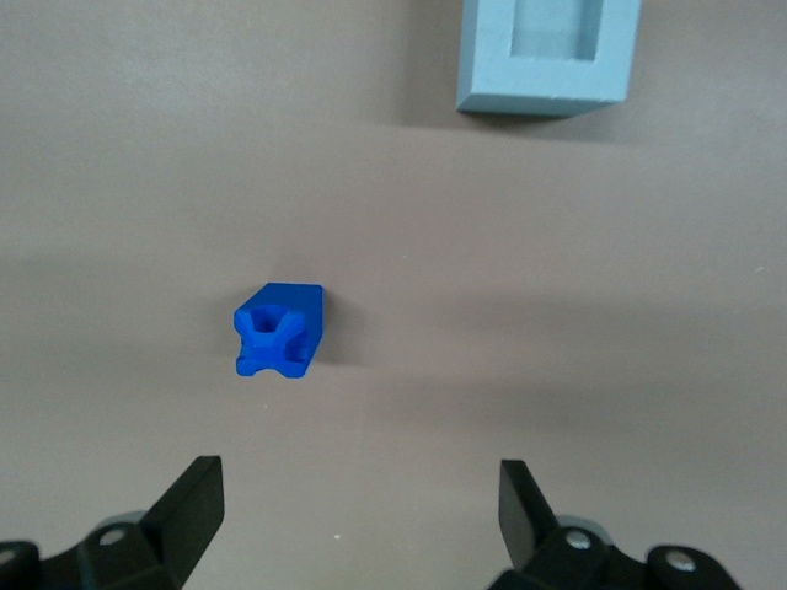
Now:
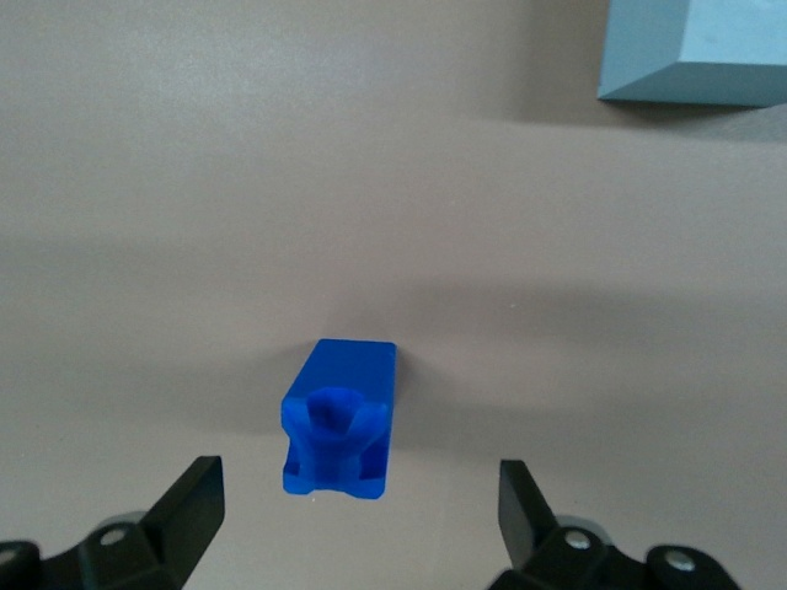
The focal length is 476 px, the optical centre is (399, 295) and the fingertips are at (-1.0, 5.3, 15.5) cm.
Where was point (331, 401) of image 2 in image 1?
[269, 314]
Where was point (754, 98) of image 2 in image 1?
[551, 111]
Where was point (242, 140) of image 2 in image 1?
[208, 138]
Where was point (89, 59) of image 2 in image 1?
[95, 80]
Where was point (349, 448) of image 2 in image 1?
[278, 339]
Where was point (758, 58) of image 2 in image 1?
[517, 92]
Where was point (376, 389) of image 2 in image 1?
[301, 307]
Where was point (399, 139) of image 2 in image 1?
[319, 138]
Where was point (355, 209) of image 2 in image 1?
[290, 188]
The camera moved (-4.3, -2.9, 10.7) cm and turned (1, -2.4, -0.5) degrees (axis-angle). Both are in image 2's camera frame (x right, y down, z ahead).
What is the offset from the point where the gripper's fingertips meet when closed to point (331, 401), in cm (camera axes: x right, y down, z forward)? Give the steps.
Match in image 1: (269, 314)
Lens distortion: small
Corrected for the turn = (269, 314) rotated by (-1, 2.4, 0.5) degrees = (290, 321)
Disparity in y = 321 - 401 = -80 px
Pixels from centre = 321 - 295 = 26 px
Depth = (focal length × move down - pixels from centre × move ahead) / disparity = (476 × (-2.9) - 26 × 10.7) / (-80) = (-1380.4 - 278.2) / (-80) = -1658.6 / (-80) = 20.7 cm
Right of the camera = (x - centre x) × depth / focal length = (331 - 399) × 20.7 / 476 = -3.0 cm
Down from the camera = (y - centre y) × depth / focal length = (401 - 295) × 20.7 / 476 = 4.6 cm
From the fingertips = (right, down, depth) - fingertips = (-3.0, 4.6, 20.7) - (-1.0, 5.3, 15.5) = (-2.0, -0.7, 5.2) cm
Between the fingers? no
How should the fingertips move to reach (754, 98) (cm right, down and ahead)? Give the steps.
Match in image 1: (551, 111)
Lens distortion: small
Corrected for the turn = (551, 111) rotated by (-1, 2.4, 0.5) degrees = (574, 119)
Disparity in x = 574 - 754 = -180 px
Pixels from centre = 574 - 399 = 175 px
Depth = (focal length × move right - pixels from centre × move ahead) / disparity = (476 × (-4.3) - 175 × 10.7) / (-180) = (-2046.8 - 1872.5) / (-180) = -3919.3 / (-180) = 21.8 cm
Right of the camera ≈ 16.5 cm
Down from the camera ≈ -9.2 cm
From the fingertips = (right, down, depth) - fingertips = (16.5, -9.2, 21.8) - (-1.0, 5.3, 15.5) = (17.5, -14.5, 6.3) cm
Between the fingers? no
